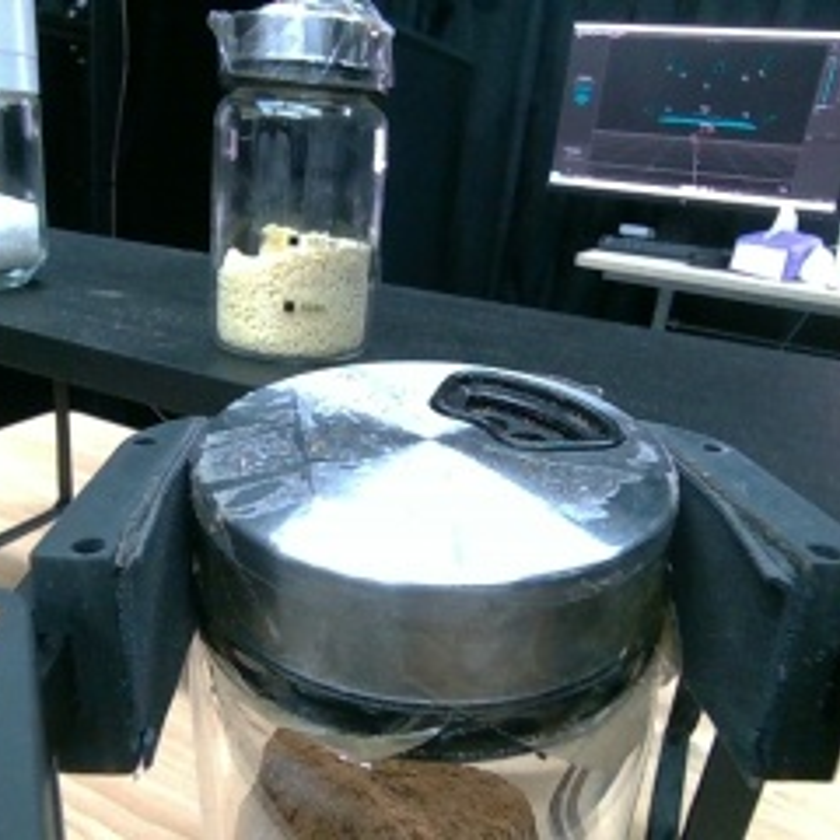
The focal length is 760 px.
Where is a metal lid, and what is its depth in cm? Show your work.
Position in the image: (309, 43)
Edges: (218, 45), (390, 45)
Apparent size = 390 − 218 = 172 px
Real size ≈ 5.3 cm
Depth = focal length × real size / apparent size = 760 × 5.3 / 172 = 23.4 cm
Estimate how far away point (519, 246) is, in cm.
213.1
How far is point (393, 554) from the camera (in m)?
0.068
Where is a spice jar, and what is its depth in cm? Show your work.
Position in the image: (439, 498)
Edges: (201, 600), (663, 600)
Apparent size = 663 − 201 = 462 px
Real size ≈ 4.7 cm
Depth = focal length × real size / apparent size = 760 × 4.7 / 462 = 7.7 cm
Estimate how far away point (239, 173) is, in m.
0.242
